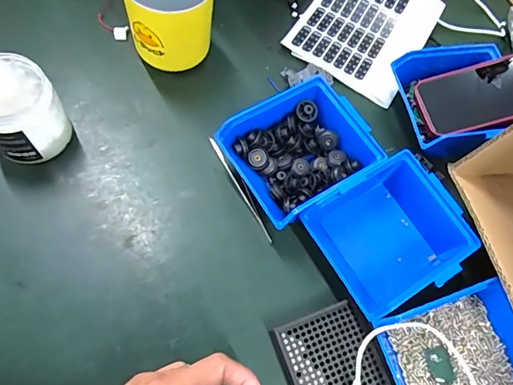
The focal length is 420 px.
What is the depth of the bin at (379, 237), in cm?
40.9
